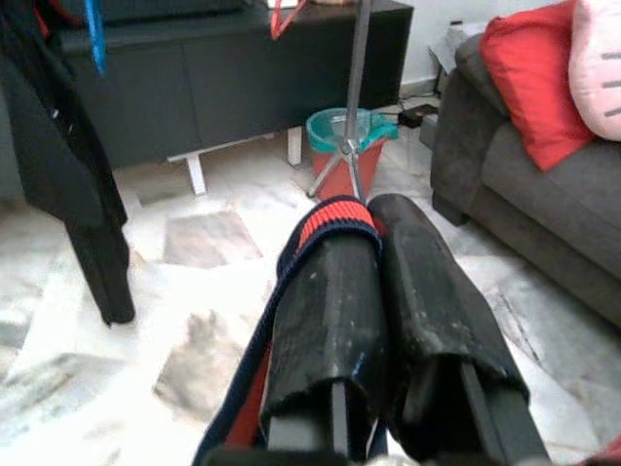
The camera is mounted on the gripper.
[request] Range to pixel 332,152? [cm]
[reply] 117.7 centimeters
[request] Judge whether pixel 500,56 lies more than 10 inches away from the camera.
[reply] Yes
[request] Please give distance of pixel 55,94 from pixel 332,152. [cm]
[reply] 72.9 centimeters
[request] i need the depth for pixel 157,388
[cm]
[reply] 84.8 centimeters
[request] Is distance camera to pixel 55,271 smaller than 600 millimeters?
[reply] No
